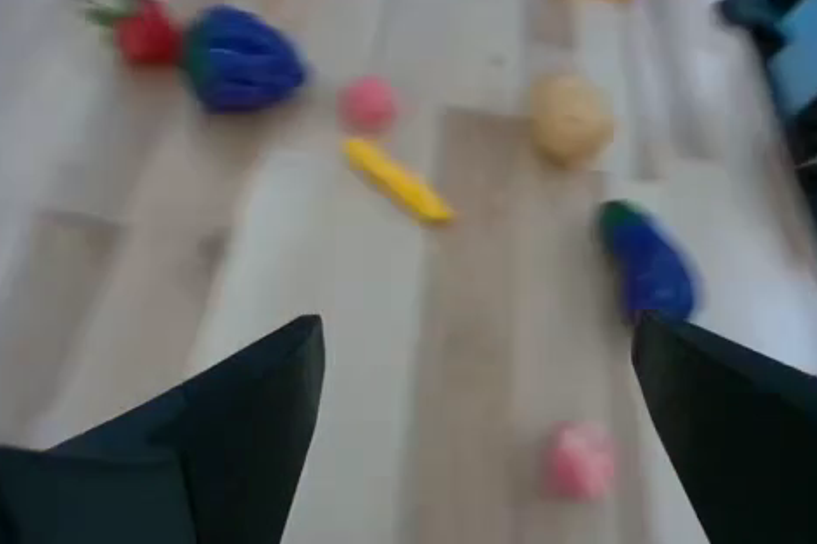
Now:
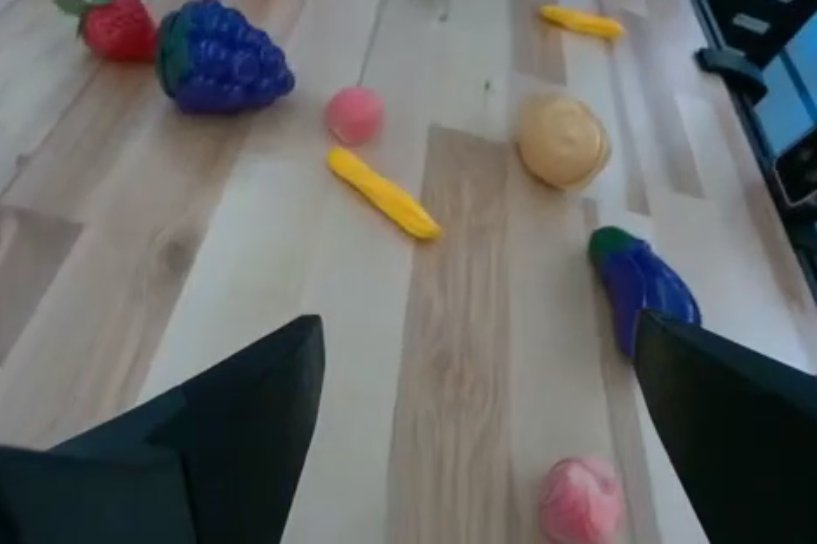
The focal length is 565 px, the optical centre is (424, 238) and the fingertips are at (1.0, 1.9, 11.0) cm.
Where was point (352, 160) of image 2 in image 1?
[366, 149]
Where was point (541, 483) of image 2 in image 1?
[542, 445]
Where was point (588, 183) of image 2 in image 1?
[595, 157]
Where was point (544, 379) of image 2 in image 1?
[549, 349]
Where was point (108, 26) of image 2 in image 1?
[138, 37]
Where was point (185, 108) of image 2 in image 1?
[211, 109]
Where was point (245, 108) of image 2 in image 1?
[266, 103]
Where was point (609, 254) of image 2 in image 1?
[615, 229]
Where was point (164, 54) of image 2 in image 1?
[190, 59]
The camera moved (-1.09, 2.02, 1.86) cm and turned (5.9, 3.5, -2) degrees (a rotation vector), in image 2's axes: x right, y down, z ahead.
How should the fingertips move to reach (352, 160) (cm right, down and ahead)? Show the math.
Same point in image 1: (366, 149)
Lens distortion: small
With the camera's turn undone = (366, 149) rotated by (-5.9, -3.5, 2) degrees = (334, 205)
Shift in y = 205 - 160 = 45 px
Pixels from centre = 205 - 238 = -33 px
Depth = (focal length * move down - pixels from centre * move ahead) / shift = (565 * 2.02 - (-33) * 1.86) / 45 = (1141.3 - (-61.38)) / 45 = 1202.68 / 45 = 26.7 cm
Right of the camera = (x - centre x) * depth / focal length = (352 - 424) * 26.7 / 565 = -3.4 cm
Down from the camera = (y - centre y) * depth / focal length = (160 - 238) * 26.7 / 565 = -3.7 cm
Offset = (right, down, depth) - fingertips = (-3.4, -3.7, 26.7) - (1.0, 1.9, 11.0) = (-4.4, -5.6, 15.7) cm
Between the fingers? no
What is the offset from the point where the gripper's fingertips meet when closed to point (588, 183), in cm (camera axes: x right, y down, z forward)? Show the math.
Same point in image 1: (595, 157)
Lens distortion: small
With the camera's turn undone = (595, 157) rotated by (-5.9, -3.5, 2) degrees = (558, 222)
Shift in y = 222 - 183 = 39 px
Pixels from centre = 222 - 238 = -16 px
Depth = (focal length * move down - pixels from centre * move ahead) / shift = (565 * 2.02 - (-16) * 1.86) / 39 = (1141.3 - (-29.76)) / 39 = 1171.06 / 39 = 30.0 cm
Right of the camera = (x - centre x) * depth / focal length = (588 - 424) * 30.0 / 565 = 8.7 cm
Down from the camera = (y - centre y) * depth / focal length = (183 - 238) * 30.0 / 565 = -2.9 cm
Offset = (right, down, depth) - fingertips = (8.7, -2.9, 30.0) - (1.0, 1.9, 11.0) = (7.7, -4.8, 19.0) cm
Between the fingers? no
